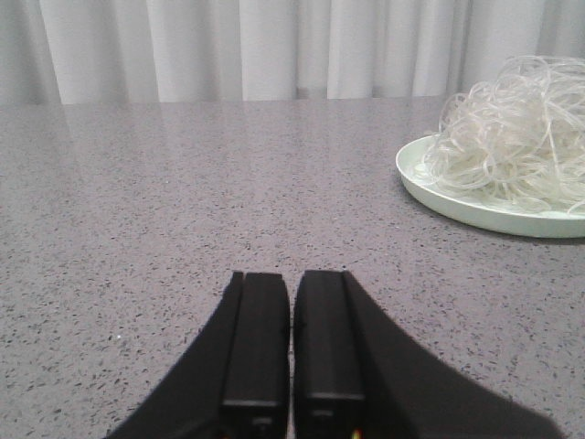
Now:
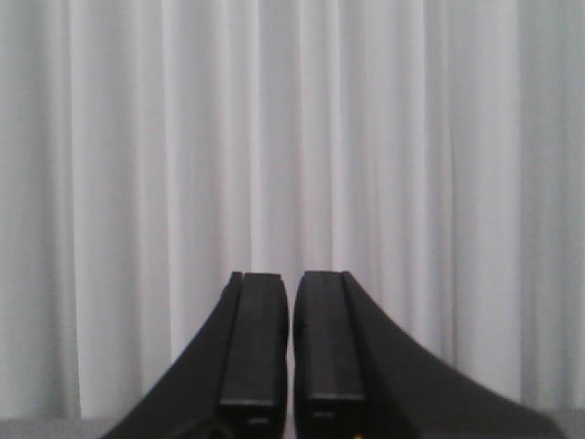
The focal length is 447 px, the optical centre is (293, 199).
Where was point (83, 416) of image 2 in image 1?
[63, 102]
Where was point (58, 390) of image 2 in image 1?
[34, 86]
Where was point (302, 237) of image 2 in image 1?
out of view
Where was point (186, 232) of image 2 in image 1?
out of view
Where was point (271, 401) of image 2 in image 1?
on the gripper
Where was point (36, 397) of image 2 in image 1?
[10, 88]
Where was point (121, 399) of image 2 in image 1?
[104, 96]
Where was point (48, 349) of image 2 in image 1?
[15, 36]
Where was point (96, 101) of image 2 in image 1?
out of view
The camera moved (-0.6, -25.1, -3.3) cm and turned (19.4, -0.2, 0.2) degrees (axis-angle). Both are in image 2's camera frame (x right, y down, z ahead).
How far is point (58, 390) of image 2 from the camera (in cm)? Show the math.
Match in image 1: (34, 86)
Lens distortion: small
Without the rotation = (34, 86) rotated by (-19.4, 0.2, -0.2) degrees = (43, 241)
Parallax in y = 241 − 390 = -149 px
Pixels from centre = 241 − 199 = 42 px
Depth = (focal length × move down − pixels from centre × move ahead) / parallax = (447 × (-25.1) − 42 × (-3.3)) / (-149) = (-11219.7 − (-138.6)) / (-149) = -11081.1 / (-149) = 74.4 cm
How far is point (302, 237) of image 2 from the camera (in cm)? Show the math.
Match in image 1: out of view, so can't triangulate
Depth ≈ 73.9 cm
